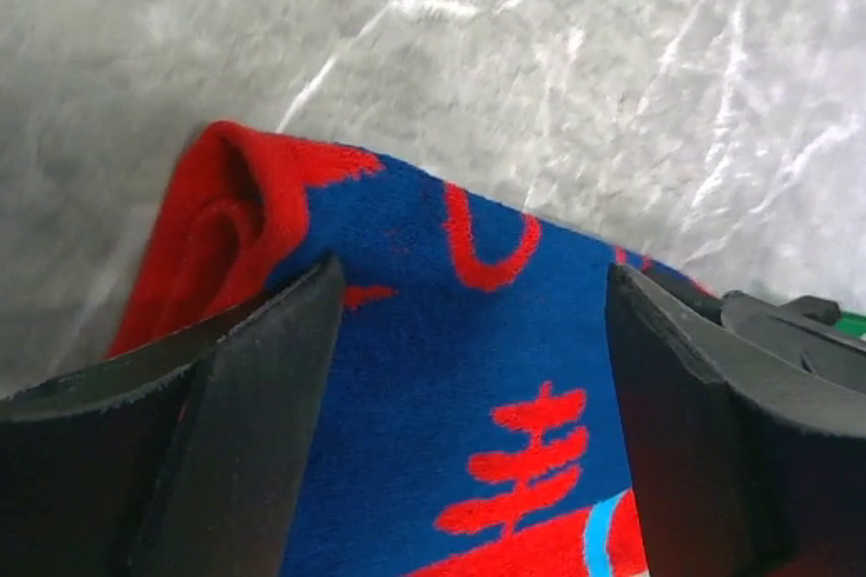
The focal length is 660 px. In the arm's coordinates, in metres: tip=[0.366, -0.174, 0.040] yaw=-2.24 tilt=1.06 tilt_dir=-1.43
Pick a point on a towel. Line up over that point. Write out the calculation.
Towel: at (468, 472)
Where the gripper would land: (423, 262)
Gap right in the image ≈ 0.021 m
Gap up in the image ≈ -0.070 m
Image right, in the arm's axes = (cos(yaw), sin(yaw)) = (cos(-2.24), sin(-2.24)) = (-0.620, -0.784)
Image up, in the arm's axes = (-sin(yaw), cos(yaw)) = (0.784, -0.620)
Move = gap right × image right + gap up × image up = 0.021 × (-0.620, -0.784) + (-0.070) × (0.784, -0.620) = (-0.068, 0.027) m
New position = tip + move = (0.366, -0.174) + (-0.068, 0.027) = (0.298, -0.147) m
Length of the move = √((-0.068)² + 0.027²) = 0.073 m
Lined up before the move (within 0.02 m)? 0.073 ≥ 0.02, so no
